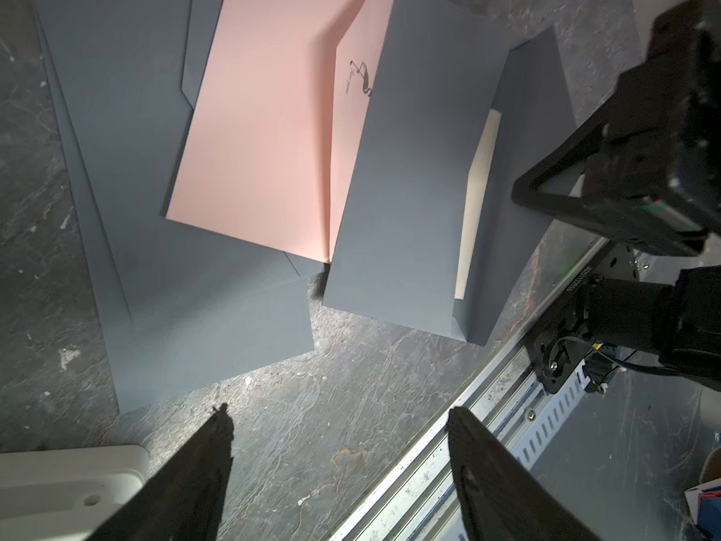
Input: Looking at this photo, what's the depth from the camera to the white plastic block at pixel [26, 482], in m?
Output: ~0.122 meters
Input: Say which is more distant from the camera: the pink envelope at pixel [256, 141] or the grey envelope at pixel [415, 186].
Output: the grey envelope
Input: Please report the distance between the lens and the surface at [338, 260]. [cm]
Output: ~20.6 centimeters
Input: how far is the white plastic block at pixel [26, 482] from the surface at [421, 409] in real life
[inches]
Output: ~9.2 inches
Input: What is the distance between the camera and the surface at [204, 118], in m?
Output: ~0.159 meters
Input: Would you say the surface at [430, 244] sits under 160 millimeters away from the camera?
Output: no
